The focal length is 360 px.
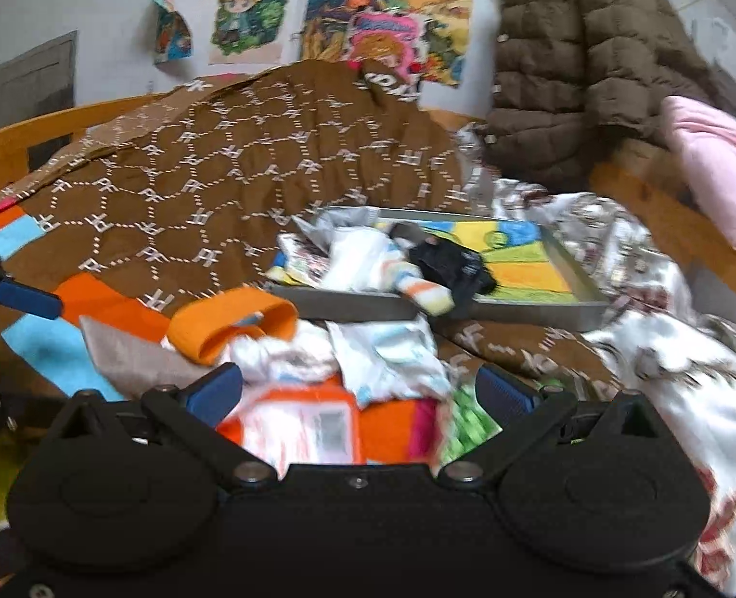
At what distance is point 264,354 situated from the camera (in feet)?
0.842

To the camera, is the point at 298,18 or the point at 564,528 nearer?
the point at 564,528

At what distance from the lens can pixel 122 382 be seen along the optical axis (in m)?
0.203

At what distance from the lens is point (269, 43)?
96.1 centimetres

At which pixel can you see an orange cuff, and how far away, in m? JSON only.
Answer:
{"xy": [228, 324], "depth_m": 0.261}

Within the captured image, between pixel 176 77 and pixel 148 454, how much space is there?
1.444 m

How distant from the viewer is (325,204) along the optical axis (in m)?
0.635

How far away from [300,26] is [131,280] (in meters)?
1.064

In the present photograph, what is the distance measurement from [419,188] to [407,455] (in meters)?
0.523

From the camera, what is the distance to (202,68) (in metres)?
0.992

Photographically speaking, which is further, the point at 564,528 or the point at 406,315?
the point at 406,315

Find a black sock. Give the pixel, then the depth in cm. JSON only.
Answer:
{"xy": [450, 266], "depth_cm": 38.0}

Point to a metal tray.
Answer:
[575,275]

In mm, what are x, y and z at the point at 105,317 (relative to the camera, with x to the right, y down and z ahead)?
(-284, 18, 308)

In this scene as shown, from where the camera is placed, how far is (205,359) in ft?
0.826

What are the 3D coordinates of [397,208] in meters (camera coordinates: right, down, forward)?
(0.054, -0.167, 0.644)

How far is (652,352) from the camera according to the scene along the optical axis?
24.5 centimetres

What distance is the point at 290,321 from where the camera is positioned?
302mm

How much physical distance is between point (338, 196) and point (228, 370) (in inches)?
22.19

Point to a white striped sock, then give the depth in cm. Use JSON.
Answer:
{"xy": [411, 285], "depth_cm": 35.6}

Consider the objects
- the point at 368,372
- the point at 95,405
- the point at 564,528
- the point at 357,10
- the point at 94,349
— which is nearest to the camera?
the point at 564,528
